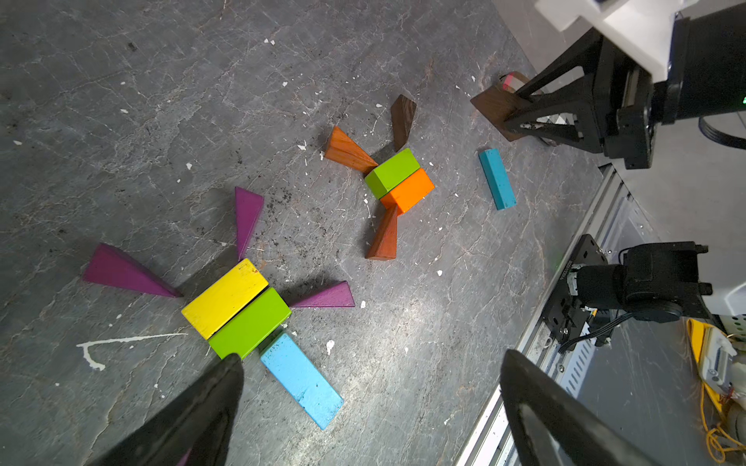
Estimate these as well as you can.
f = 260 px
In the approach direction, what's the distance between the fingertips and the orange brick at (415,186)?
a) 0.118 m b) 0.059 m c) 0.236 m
c
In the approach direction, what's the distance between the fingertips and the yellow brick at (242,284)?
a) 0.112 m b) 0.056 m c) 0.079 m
a
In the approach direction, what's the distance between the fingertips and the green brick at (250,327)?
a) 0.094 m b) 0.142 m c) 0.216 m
a
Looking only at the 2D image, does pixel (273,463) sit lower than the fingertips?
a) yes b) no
a
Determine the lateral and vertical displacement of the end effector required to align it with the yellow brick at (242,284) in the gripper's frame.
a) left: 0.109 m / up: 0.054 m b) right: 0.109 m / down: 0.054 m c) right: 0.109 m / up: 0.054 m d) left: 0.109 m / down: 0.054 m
d
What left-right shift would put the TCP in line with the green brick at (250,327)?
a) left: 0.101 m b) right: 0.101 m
a
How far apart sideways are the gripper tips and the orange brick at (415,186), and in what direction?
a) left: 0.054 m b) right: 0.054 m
b
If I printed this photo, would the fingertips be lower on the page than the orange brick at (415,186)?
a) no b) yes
b
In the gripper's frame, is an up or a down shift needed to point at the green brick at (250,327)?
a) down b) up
a
